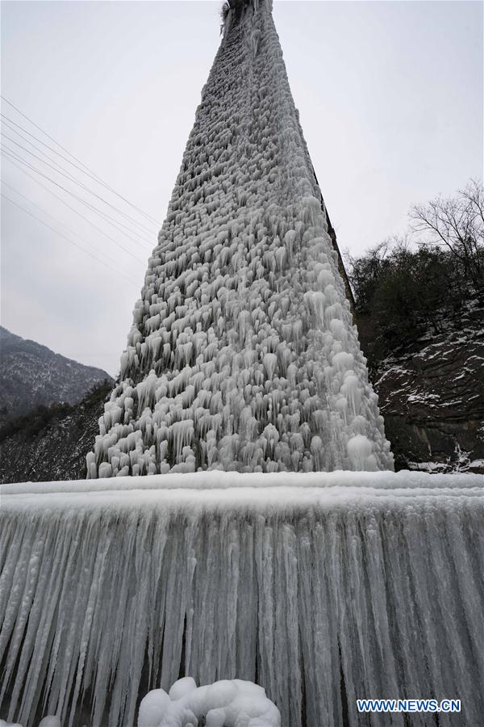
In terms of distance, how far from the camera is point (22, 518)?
2.10 metres

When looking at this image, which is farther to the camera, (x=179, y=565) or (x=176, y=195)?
(x=176, y=195)

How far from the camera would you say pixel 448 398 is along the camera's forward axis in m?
7.60

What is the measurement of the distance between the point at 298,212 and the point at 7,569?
3953mm

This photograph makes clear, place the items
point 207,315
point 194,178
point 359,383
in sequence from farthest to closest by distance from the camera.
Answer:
point 194,178, point 207,315, point 359,383

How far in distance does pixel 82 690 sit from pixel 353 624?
1.34 meters

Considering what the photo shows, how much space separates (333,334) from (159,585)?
2.40m

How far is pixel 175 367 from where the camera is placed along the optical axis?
12.7ft

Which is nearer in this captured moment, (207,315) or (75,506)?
(75,506)

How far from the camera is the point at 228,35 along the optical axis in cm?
698

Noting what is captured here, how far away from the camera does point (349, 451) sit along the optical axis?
2.76m

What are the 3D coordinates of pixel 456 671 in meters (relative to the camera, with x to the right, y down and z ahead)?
(0.85, 1.21, 1.40)

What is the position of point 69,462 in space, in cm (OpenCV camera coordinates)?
(-607, 348, 1252)

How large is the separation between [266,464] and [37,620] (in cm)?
179

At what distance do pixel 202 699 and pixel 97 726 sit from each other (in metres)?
0.77

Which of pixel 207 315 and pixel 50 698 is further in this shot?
pixel 207 315

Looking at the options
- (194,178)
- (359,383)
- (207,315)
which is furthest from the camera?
(194,178)

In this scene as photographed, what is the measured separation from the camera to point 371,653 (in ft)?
4.86

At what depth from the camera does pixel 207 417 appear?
132 inches

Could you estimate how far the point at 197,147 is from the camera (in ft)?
18.9

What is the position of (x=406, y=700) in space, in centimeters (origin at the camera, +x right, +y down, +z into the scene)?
(65, 134, 141)

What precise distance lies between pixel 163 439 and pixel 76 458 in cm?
1046

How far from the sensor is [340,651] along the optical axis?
4.97ft
